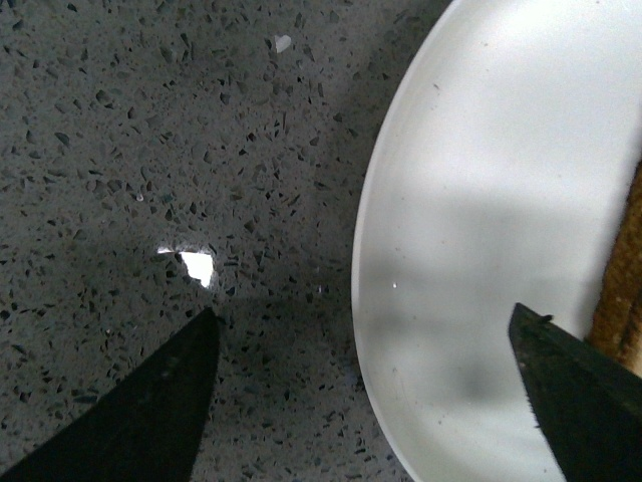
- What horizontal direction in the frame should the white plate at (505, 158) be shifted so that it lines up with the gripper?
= left
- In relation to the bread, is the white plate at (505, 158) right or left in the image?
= left
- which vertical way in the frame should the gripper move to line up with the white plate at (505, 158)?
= up
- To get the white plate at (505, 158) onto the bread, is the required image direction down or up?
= down
